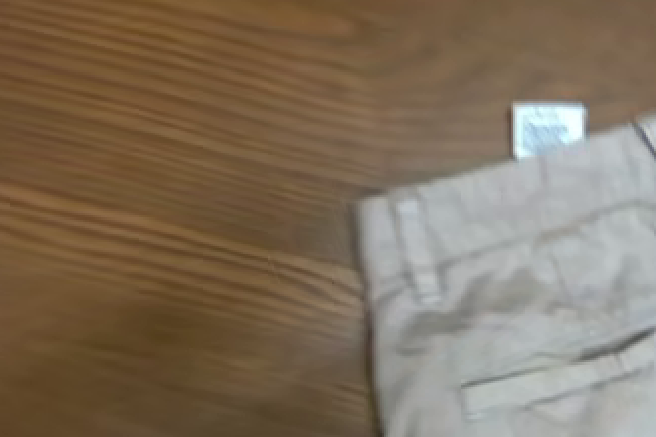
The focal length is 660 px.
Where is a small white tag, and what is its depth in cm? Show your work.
Location: (546, 121)
Opposite edges: (512, 130), (584, 130)
Apparent span = 584 - 512 = 72 px
True span: about 3.8 cm
Depth = focal length * true span / apparent span = 660 * 3.8 / 72 = 34.8 cm
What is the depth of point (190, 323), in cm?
31.5
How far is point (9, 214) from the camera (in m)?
0.31
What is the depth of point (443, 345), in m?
0.33
